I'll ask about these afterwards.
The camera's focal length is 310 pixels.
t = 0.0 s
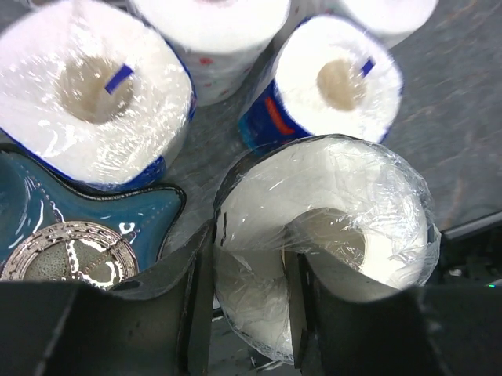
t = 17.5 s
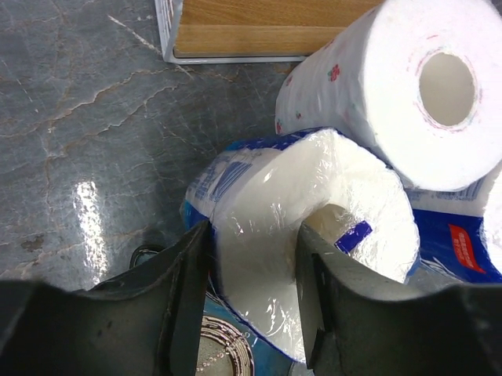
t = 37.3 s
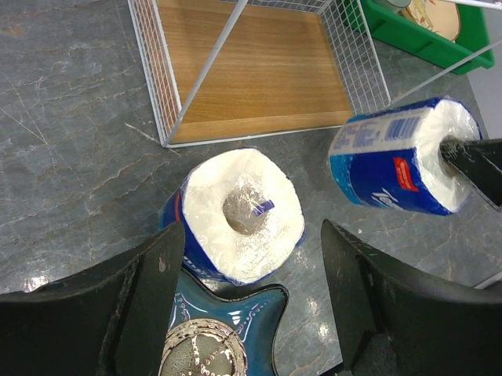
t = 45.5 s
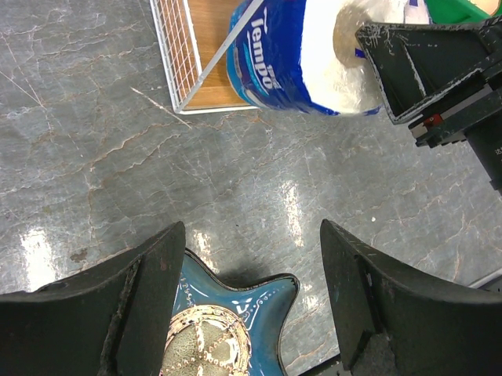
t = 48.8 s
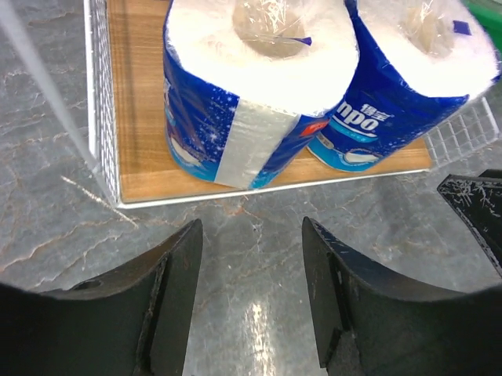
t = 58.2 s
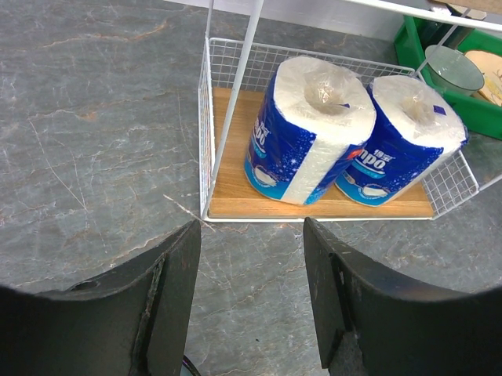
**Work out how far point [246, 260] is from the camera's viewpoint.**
approx. 31 cm

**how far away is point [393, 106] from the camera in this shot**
approx. 30 cm

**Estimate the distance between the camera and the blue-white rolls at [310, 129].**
approx. 25 cm

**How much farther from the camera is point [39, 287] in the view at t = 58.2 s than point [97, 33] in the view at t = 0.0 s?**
8 cm

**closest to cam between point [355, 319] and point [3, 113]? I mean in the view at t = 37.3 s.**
point [355, 319]

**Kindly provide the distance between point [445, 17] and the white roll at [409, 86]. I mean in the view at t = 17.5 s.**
approx. 4 cm

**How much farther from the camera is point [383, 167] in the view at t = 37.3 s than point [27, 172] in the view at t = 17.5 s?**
9 cm

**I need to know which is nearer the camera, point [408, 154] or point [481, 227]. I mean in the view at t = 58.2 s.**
point [408, 154]

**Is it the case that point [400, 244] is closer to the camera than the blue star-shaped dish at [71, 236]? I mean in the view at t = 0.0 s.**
yes

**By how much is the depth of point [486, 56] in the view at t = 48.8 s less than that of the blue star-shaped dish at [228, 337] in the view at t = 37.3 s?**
12 cm

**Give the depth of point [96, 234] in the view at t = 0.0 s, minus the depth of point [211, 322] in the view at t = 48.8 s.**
4 cm

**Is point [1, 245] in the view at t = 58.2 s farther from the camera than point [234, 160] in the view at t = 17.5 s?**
yes

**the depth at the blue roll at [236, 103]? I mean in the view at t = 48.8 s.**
approx. 14 cm

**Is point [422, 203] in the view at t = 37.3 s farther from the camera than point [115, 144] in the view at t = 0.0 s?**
yes

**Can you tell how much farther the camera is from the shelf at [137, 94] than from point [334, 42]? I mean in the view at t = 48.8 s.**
approx. 9 cm

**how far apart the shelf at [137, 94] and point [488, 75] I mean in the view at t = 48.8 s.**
approx. 25 cm

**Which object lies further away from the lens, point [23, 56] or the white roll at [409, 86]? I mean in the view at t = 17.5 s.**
point [23, 56]

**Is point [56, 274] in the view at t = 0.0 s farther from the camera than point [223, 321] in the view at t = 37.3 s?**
no

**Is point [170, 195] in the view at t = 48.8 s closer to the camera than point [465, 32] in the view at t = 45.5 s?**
no

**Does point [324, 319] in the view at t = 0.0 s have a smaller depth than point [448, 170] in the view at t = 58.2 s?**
yes

